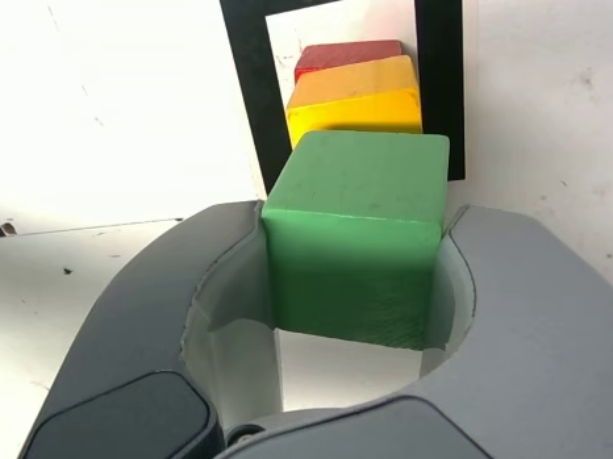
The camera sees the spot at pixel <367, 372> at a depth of 0.328 meters.
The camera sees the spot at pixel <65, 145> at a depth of 0.265 meters.
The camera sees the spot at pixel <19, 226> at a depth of 0.297 meters.
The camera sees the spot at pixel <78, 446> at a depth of 0.064 meters.
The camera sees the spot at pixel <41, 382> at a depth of 0.374 meters.
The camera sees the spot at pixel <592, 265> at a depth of 0.270 meters.
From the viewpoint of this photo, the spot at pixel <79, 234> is 0.295 meters away.
